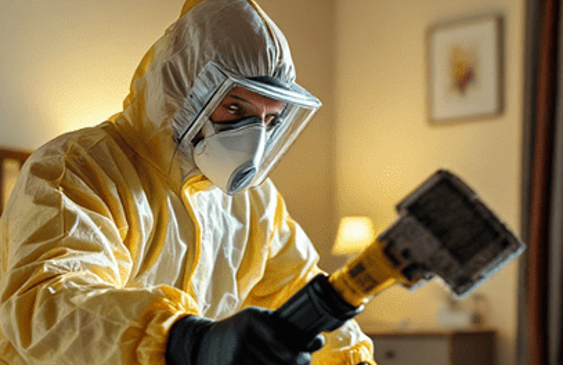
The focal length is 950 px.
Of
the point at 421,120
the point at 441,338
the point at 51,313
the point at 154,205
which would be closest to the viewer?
the point at 51,313

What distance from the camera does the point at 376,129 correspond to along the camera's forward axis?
198 inches

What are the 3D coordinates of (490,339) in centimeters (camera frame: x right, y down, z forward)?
(97, 73, 437)

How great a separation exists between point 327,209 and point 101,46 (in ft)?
5.27

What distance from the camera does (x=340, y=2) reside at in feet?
17.2

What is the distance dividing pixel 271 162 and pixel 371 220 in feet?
10.8

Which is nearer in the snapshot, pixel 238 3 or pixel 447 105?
pixel 238 3

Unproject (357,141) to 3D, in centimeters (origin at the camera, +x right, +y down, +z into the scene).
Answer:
(41, -22, 512)

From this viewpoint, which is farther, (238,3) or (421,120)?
(421,120)

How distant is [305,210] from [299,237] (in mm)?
3118

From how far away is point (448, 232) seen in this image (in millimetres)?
949

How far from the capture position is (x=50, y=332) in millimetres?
1151

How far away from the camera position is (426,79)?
481 cm

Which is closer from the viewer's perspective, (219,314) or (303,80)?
(219,314)

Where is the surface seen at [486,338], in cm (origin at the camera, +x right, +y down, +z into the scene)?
(94, 72, 434)

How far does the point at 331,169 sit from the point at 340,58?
616 mm

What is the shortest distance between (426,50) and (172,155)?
3391 mm

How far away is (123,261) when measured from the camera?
1395 millimetres

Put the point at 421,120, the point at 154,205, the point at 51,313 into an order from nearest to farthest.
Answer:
the point at 51,313 < the point at 154,205 < the point at 421,120

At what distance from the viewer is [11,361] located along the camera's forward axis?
1492mm

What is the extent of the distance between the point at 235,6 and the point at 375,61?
3.51 meters

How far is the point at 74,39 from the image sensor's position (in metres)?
4.12

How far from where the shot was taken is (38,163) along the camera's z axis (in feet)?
4.68
